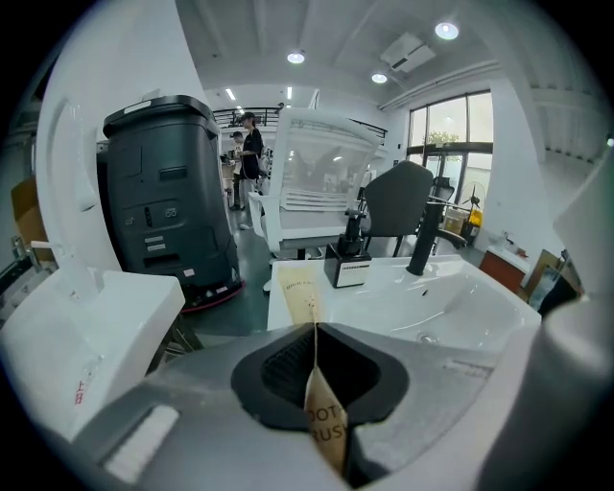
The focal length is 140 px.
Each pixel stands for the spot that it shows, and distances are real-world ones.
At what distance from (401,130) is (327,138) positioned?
5.805m

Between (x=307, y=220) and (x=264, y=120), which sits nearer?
(x=307, y=220)

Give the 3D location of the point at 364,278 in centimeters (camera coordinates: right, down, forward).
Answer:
(10.1, 5.6, 25.5)

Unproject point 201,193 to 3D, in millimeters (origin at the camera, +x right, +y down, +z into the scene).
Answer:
(-472, -243, 528)

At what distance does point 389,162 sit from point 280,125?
5882mm

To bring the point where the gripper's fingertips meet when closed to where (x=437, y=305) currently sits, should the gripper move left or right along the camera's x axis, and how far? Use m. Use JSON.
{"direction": "right", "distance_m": 0.248}

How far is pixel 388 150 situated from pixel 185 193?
6.313 meters

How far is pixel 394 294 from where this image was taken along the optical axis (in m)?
0.246

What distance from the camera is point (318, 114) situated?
36.5 cm

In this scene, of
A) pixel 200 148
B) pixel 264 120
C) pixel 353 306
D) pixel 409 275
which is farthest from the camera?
pixel 264 120

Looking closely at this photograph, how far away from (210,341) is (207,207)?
621mm

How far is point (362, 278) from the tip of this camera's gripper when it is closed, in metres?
0.168

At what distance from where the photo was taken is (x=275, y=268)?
28.8 cm

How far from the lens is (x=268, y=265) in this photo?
1124mm

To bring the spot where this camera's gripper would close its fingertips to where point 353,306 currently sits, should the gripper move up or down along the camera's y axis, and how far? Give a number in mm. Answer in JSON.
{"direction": "down", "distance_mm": 41}

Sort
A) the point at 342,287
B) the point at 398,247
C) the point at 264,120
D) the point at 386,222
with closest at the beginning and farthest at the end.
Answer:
the point at 342,287
the point at 386,222
the point at 398,247
the point at 264,120

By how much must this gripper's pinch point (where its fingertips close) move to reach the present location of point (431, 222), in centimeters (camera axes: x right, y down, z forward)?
(25.8, -11.1, 14.9)

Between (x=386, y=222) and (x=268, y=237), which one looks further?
(x=386, y=222)

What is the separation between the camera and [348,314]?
206mm

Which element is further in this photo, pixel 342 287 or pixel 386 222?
pixel 386 222

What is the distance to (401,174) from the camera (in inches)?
22.00

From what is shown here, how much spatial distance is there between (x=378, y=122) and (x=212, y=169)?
6378mm

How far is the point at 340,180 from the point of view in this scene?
23.55 inches

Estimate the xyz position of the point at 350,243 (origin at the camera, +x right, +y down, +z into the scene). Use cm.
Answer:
(6.8, -0.9, 23.4)

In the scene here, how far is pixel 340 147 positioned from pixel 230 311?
36.83 inches

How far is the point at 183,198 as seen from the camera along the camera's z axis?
0.474m

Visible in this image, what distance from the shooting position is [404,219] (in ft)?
2.339
